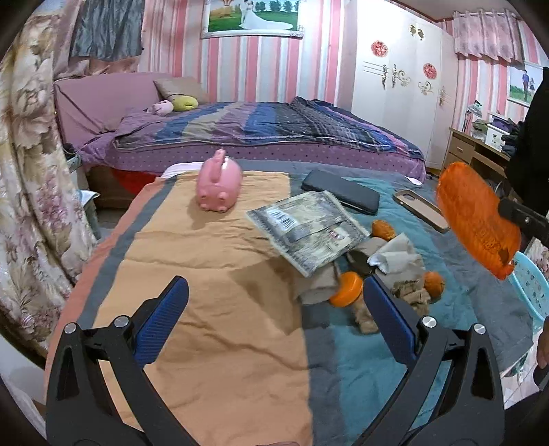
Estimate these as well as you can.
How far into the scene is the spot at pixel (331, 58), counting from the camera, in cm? 212.6 cm
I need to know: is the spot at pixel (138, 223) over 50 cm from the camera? no
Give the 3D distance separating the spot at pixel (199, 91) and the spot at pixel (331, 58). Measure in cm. 176.2 cm
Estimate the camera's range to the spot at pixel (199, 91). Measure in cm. 224.0 cm
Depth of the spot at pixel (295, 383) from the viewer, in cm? 13.5 cm
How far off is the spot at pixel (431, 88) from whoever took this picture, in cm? 169.9 cm
